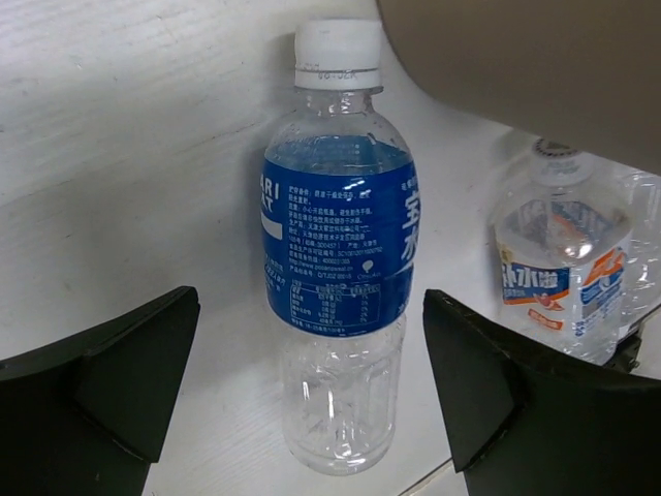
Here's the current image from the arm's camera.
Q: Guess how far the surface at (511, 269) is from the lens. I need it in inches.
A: Approximately 10.5 inches
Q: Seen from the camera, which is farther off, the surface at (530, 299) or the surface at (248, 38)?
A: The surface at (530, 299)
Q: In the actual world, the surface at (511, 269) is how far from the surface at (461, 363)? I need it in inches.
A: Approximately 7.2 inches
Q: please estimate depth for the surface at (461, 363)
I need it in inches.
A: Approximately 4.3 inches
